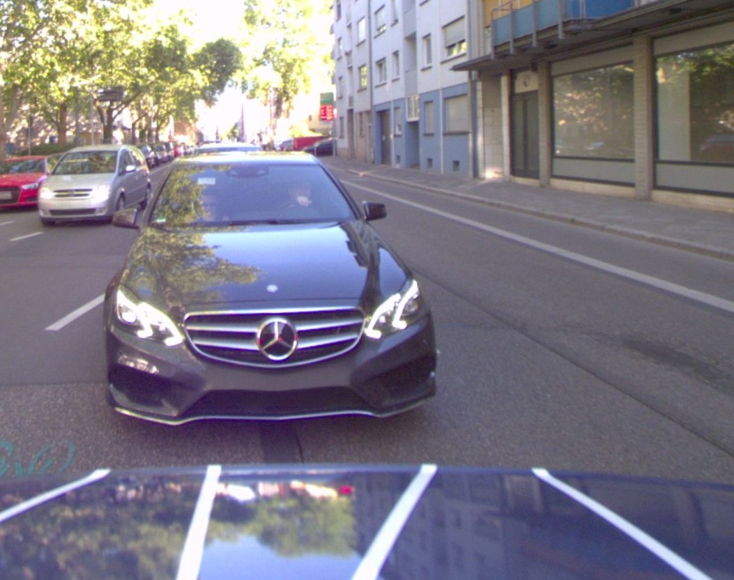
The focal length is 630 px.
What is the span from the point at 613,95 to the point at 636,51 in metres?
4.05

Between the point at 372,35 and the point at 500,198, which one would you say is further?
the point at 372,35

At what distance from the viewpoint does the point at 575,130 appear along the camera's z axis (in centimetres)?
1805

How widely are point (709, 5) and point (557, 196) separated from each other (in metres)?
6.68

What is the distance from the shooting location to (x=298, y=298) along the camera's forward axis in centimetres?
350

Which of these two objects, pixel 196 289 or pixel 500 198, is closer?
pixel 196 289

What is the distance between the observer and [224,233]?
539cm

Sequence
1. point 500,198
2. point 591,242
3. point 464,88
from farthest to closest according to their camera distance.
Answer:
point 464,88 → point 500,198 → point 591,242

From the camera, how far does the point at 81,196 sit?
1125 cm

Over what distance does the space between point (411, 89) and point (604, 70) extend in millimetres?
14761

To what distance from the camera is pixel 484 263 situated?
9250 mm

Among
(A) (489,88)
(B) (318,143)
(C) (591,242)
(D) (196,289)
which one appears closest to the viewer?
(D) (196,289)

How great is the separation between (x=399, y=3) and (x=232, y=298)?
2957 cm

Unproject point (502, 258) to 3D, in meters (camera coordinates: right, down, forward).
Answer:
(1.76, -0.52, 9.71)

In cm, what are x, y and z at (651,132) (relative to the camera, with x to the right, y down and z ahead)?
(553, -329, 1417)

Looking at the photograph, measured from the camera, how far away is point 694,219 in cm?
1286

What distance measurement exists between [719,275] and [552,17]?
7653 mm

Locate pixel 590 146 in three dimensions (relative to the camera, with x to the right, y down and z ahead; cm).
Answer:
(567, -394, 1824)

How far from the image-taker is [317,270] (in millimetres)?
3890

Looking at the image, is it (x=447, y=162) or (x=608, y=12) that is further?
(x=447, y=162)

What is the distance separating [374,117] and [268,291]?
34.1 meters

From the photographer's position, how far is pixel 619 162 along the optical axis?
18513 millimetres

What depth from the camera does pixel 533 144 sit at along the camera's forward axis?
62.5 feet
